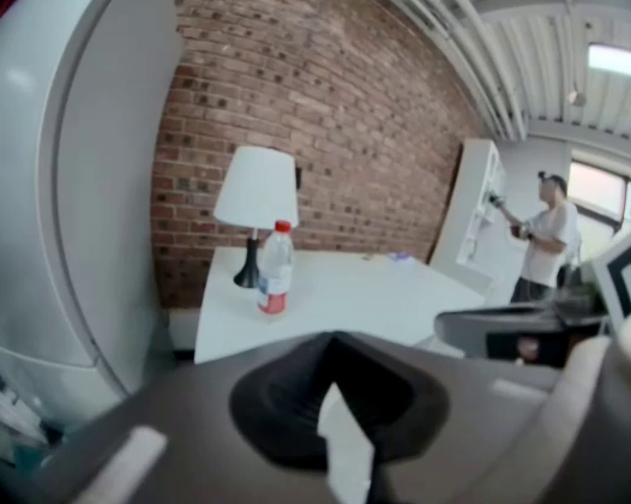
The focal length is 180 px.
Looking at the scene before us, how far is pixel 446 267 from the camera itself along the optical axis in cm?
140.3

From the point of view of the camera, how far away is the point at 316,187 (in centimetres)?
85.8

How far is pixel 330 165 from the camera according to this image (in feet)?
2.757

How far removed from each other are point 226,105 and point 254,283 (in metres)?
0.688

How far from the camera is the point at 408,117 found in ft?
2.974

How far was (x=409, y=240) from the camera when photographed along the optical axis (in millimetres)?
1364

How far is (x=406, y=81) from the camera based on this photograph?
0.791 m

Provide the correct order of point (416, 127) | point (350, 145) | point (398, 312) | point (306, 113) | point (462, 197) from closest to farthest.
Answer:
point (398, 312) → point (306, 113) → point (350, 145) → point (416, 127) → point (462, 197)

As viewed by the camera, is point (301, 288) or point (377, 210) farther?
point (377, 210)

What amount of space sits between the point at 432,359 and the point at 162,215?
89.4 centimetres

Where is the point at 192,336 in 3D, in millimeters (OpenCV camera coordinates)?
(-651, 449, 827)

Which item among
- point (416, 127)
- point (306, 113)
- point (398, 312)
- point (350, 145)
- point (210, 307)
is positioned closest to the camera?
point (210, 307)

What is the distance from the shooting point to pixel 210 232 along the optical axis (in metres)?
0.732

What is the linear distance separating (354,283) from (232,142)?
732mm

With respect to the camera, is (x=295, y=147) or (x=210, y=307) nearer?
(x=210, y=307)

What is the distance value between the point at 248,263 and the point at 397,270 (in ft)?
2.351

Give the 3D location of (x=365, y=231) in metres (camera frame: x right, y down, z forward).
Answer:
(0.312, -0.132, 1.107)

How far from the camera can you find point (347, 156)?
857 mm

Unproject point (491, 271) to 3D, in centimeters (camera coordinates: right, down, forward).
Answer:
(161.0, 20.6, 124.8)

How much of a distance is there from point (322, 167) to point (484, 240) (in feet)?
7.628

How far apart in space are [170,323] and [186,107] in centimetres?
96.5

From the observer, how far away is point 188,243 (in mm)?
708
